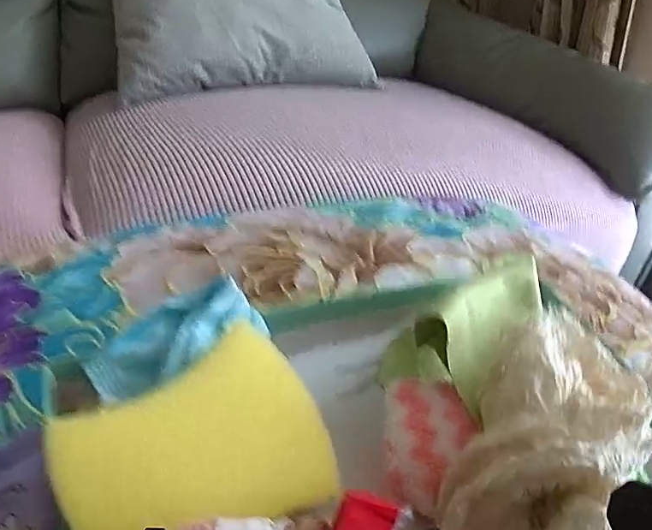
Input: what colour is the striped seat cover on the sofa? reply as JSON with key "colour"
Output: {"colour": "pink"}
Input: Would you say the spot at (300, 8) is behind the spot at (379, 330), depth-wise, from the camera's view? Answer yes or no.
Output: Yes
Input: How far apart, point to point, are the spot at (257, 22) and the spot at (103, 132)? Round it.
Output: ~30 centimetres
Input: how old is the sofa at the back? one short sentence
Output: I can't tell the sofa's age from a photo.
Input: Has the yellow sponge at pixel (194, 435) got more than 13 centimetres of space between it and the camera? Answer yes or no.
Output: Yes
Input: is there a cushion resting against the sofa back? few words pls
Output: Yes, a grey one.
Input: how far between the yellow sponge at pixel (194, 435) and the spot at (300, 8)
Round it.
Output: ~80 centimetres
